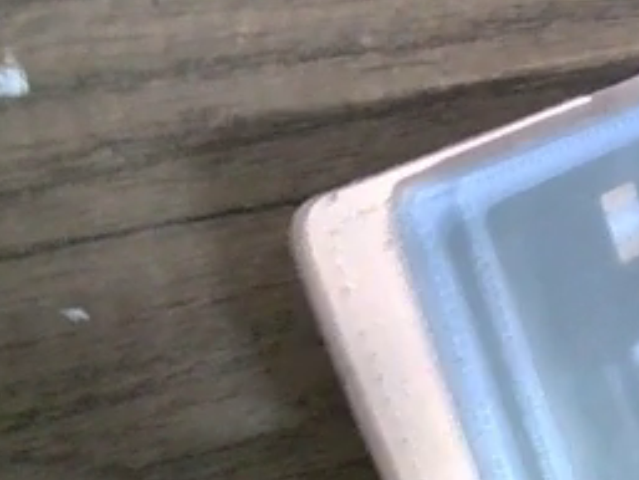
depth of the spot at (488, 85) Answer: 15.5 cm
Give an estimate of the distance between the spot at (232, 364) and the spot at (125, 451). Answer: 1.8 cm
What distance is the spot at (331, 304) from the camera at? Answer: 12.7 cm
What's the camera's distance to the spot at (108, 436)? Answer: 13.3 cm
From the camera's point of view, is the spot at (297, 85) more than 10 cm away? True or false? Answer: true
